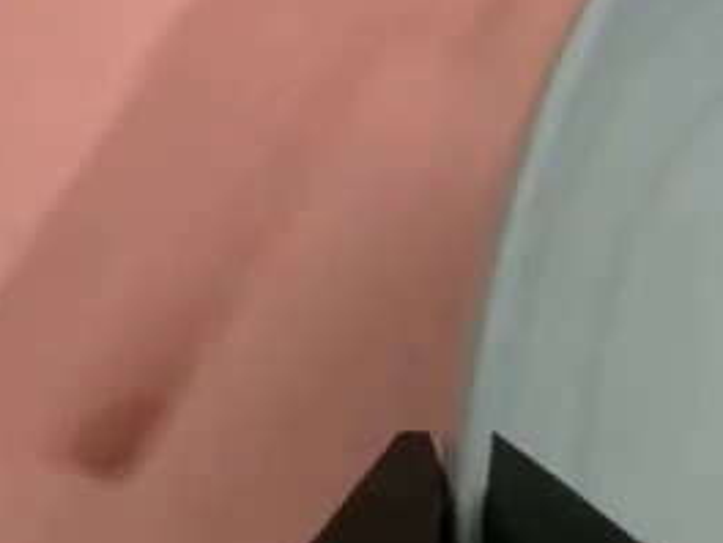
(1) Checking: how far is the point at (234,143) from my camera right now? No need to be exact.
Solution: Around 0.22 m
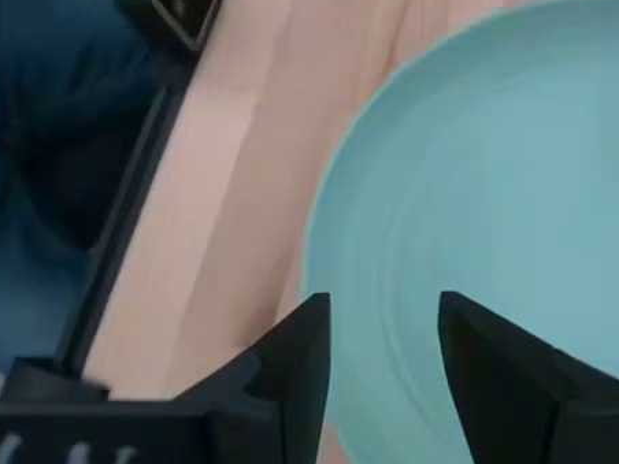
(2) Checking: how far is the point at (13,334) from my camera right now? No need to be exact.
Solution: Around 0.41 m
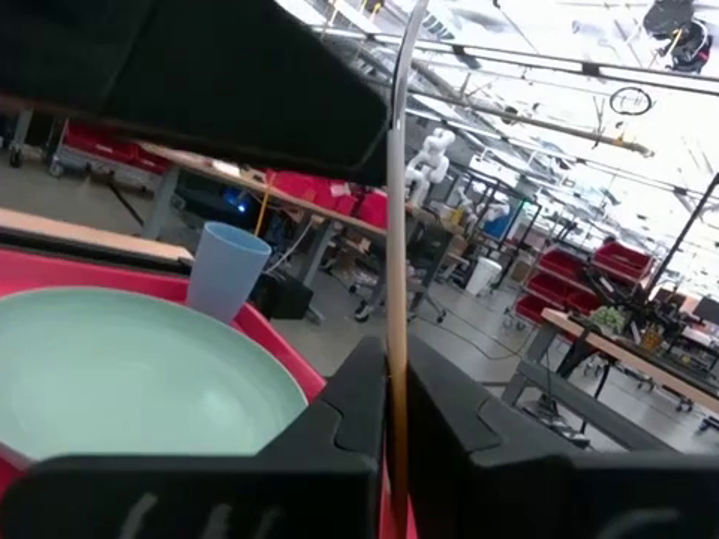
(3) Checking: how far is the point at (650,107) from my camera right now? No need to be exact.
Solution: Around 4.63 m
